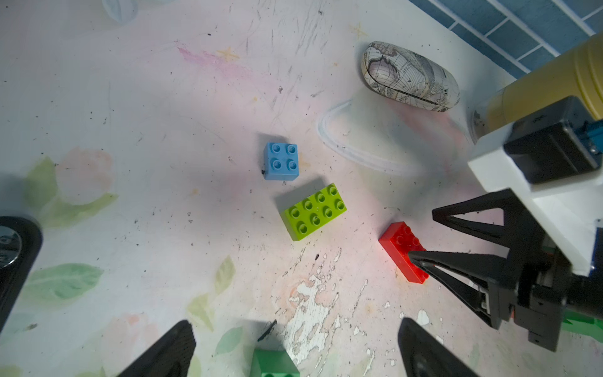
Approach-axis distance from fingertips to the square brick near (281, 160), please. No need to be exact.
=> 15 centimeters from the fingertips.
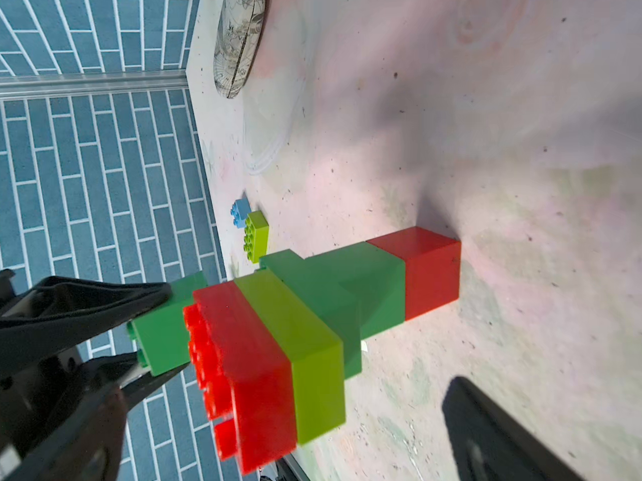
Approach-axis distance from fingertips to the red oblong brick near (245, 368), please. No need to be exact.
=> 1 centimeter from the fingertips.
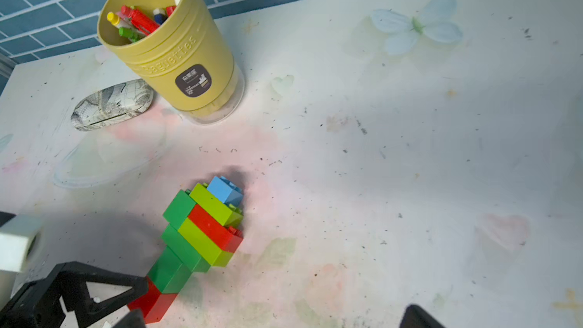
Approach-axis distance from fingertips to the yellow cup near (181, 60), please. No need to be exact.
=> 25 centimeters from the fingertips.
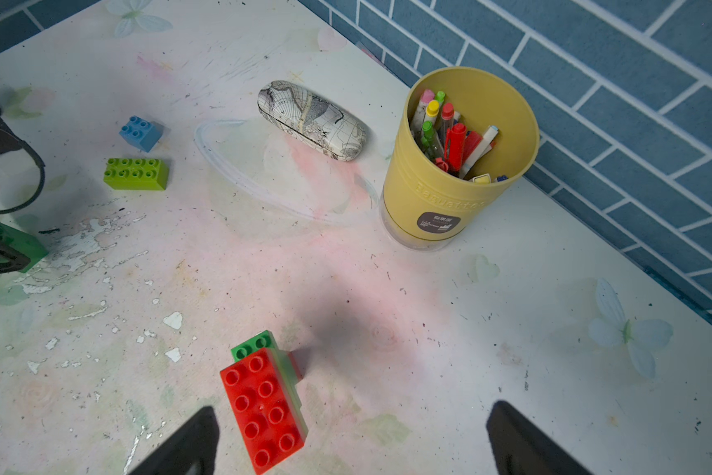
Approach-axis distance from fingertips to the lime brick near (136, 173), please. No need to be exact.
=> 30 centimeters from the fingertips.
